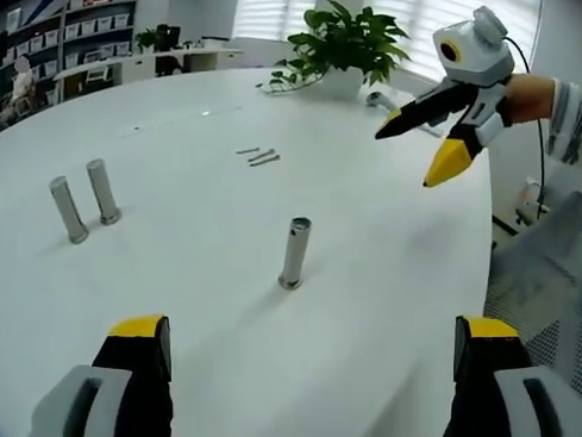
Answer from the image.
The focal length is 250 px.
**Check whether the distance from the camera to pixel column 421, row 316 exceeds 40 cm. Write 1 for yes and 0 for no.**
0

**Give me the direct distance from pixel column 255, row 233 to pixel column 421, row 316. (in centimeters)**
17.1 cm.

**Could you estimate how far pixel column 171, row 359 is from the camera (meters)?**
0.135 m.

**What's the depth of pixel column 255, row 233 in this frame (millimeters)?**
239 mm.

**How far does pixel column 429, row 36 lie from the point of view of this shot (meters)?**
1.581 m.

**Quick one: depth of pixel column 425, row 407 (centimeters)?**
12.2 cm.

